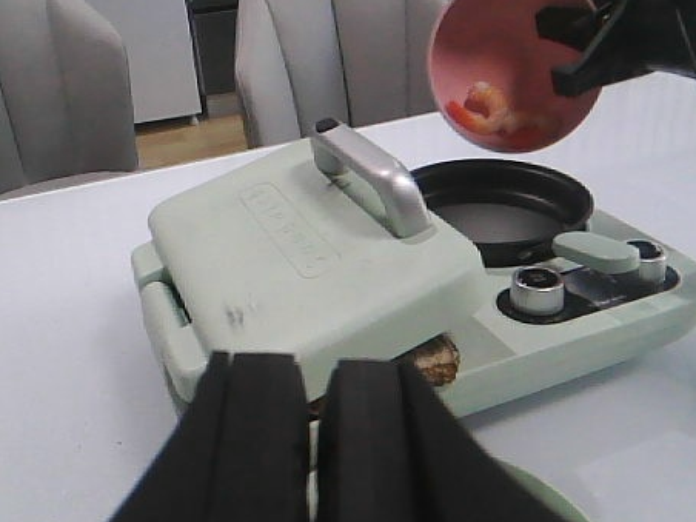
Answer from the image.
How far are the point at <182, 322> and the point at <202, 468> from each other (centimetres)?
41.0 cm
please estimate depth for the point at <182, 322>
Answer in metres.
0.483 m
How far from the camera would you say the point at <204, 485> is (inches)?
3.2 in
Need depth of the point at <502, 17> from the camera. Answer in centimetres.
56.2 cm
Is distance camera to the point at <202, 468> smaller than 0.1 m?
yes
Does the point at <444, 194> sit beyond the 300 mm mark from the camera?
yes
